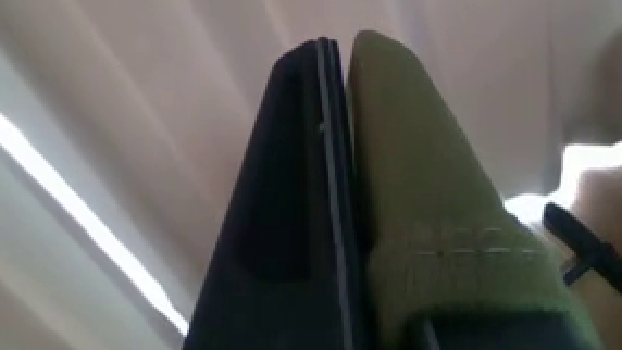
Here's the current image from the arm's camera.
Give the depth of pixel (198, 168) relative to the camera.
79.0 centimetres

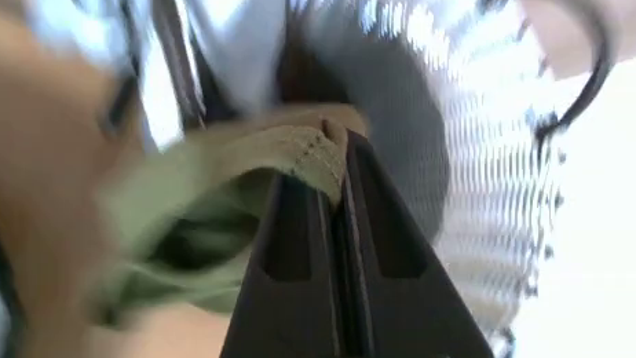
Give the depth of pixel (36, 81) relative to the camera.
59.8 centimetres

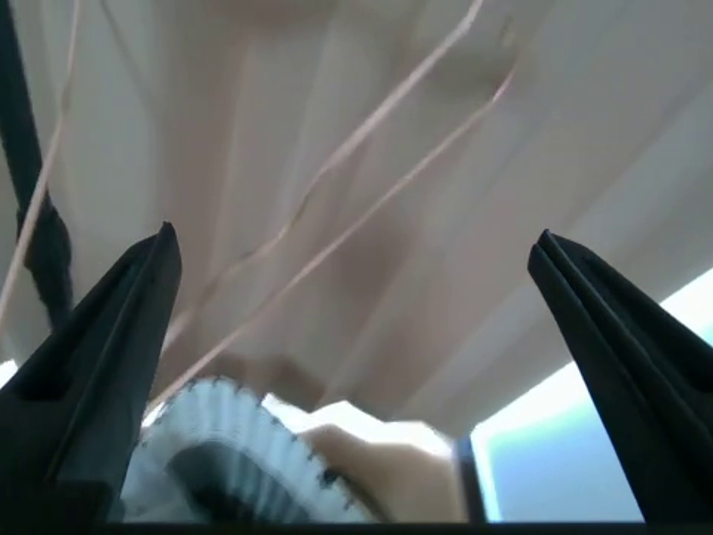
Give the depth of pixel (333, 158) relative to the camera.
59.5 centimetres

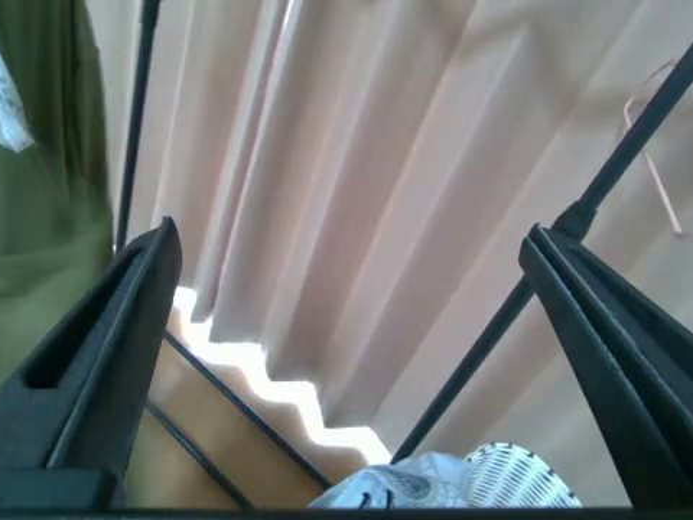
Give the depth of pixel (253, 279) relative to the camera.
107.9 centimetres

